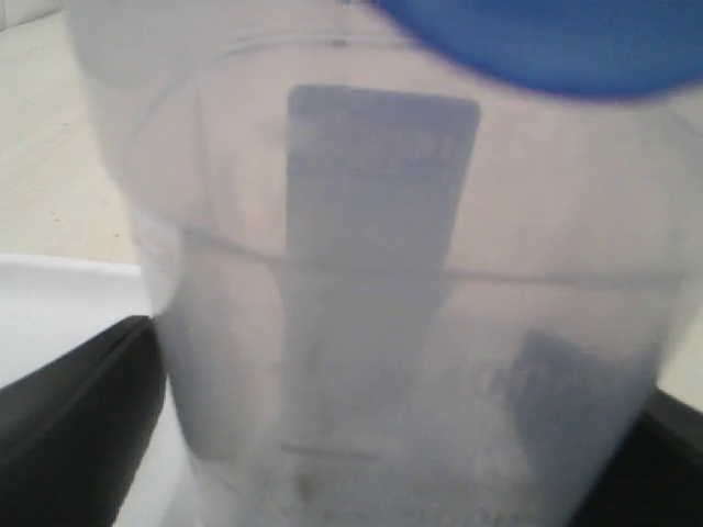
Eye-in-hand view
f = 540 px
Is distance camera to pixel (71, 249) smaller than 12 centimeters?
No.

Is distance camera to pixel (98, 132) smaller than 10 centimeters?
No.

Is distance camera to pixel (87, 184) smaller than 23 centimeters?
No.

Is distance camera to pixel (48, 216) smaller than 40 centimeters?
Yes.

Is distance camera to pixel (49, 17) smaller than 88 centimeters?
Yes.

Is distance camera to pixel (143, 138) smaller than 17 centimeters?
No.

